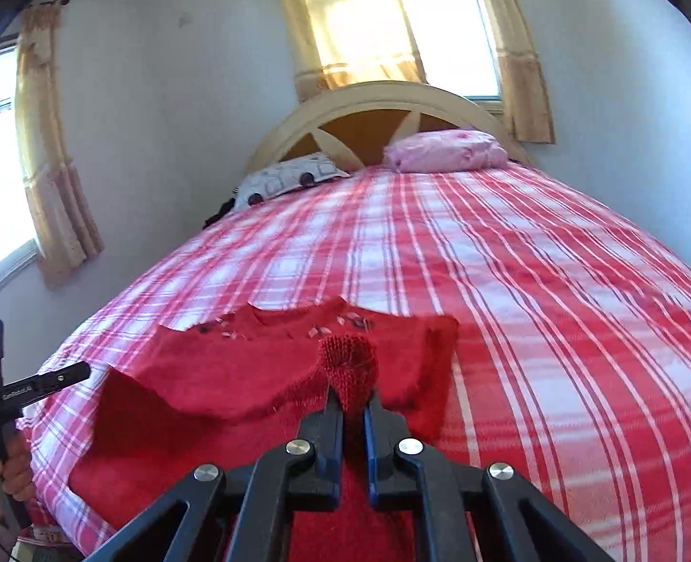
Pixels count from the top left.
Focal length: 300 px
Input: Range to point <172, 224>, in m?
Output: around 1.862m
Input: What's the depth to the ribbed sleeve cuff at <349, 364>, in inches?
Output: around 4.1in
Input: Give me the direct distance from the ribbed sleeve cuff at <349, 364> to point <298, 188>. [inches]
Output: around 56.3in
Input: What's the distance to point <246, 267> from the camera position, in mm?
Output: around 605mm
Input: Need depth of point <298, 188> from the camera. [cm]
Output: around 142.4cm
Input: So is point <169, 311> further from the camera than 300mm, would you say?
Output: yes
